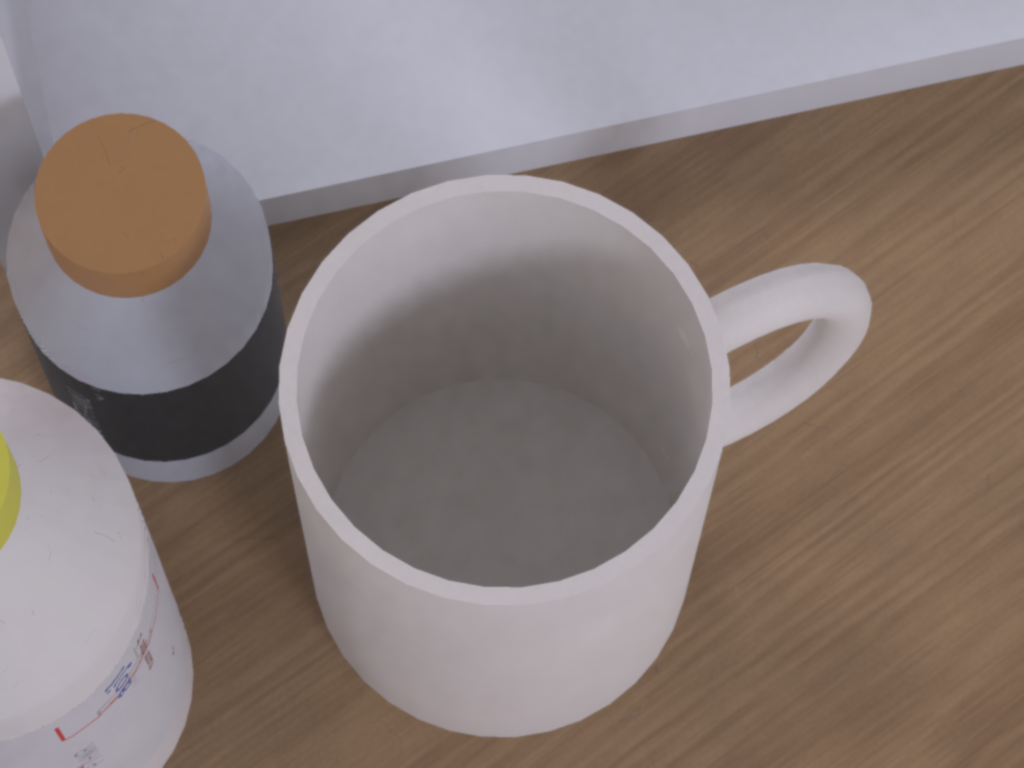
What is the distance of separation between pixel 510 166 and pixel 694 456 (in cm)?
10.5

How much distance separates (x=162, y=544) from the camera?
638mm

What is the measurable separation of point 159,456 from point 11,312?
5.3 cm

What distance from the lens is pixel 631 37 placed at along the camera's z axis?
2.154 ft

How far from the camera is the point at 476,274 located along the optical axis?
58.4 centimetres

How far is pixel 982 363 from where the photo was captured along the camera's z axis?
0.652 m

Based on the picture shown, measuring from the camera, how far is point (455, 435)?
25.26 inches

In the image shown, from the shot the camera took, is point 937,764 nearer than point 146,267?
No

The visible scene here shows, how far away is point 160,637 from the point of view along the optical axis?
1.871 feet

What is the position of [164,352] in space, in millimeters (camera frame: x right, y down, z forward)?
(-63, -6, 573)

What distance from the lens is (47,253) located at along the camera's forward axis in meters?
0.567

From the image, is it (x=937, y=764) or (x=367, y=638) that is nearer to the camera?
(x=367, y=638)

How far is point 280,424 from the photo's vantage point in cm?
64.6

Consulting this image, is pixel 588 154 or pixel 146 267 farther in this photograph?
pixel 588 154

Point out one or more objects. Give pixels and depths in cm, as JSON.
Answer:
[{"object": "mug", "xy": [524, 440], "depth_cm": 64.1}]

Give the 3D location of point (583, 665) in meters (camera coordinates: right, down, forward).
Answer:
(0.013, 0.051, 0.579)

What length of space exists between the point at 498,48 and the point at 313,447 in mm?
114

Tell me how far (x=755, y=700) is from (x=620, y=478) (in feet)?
0.171
